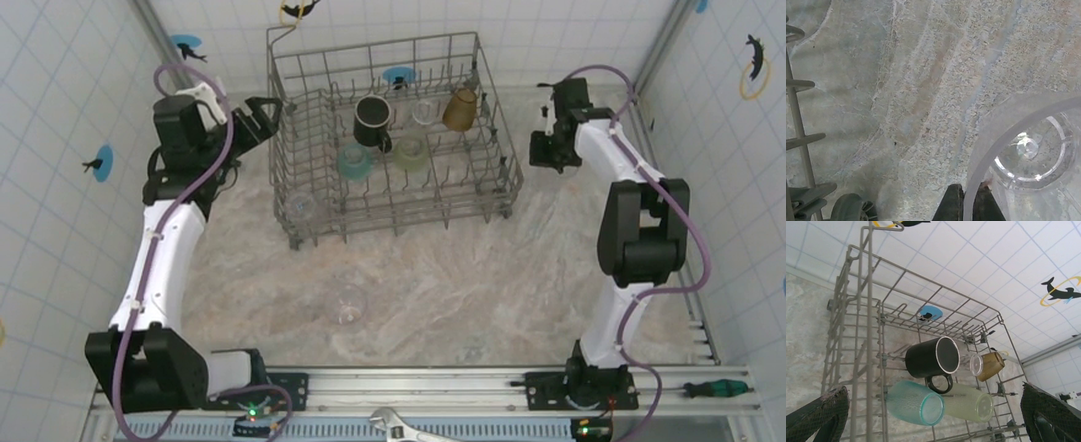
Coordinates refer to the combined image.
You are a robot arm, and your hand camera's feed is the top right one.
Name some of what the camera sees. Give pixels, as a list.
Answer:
- upright clear glass (1052, 161)

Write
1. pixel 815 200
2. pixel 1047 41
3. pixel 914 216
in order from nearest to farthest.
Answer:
pixel 815 200 → pixel 1047 41 → pixel 914 216

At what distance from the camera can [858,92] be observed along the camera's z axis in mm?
197

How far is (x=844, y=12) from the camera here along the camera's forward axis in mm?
196

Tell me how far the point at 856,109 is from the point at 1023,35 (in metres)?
0.12

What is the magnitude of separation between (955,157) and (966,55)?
0.221 ft

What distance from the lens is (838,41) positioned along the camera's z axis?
198 millimetres

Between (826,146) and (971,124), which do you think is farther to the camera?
(826,146)

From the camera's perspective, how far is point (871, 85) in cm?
19.5

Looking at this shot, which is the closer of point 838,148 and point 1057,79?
point 1057,79

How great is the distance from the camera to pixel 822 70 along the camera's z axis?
20.2 cm

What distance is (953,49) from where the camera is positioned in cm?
18.2

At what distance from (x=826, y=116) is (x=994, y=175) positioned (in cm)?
12.2

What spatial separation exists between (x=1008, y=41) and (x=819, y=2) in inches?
5.29

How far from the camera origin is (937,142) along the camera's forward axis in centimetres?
18.7

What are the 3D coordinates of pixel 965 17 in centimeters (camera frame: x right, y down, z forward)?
(2.1, -6.1, 17.9)

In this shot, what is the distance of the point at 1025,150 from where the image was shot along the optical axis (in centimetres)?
17.3

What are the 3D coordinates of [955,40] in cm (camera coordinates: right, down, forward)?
(1.5, -4.6, 18.1)
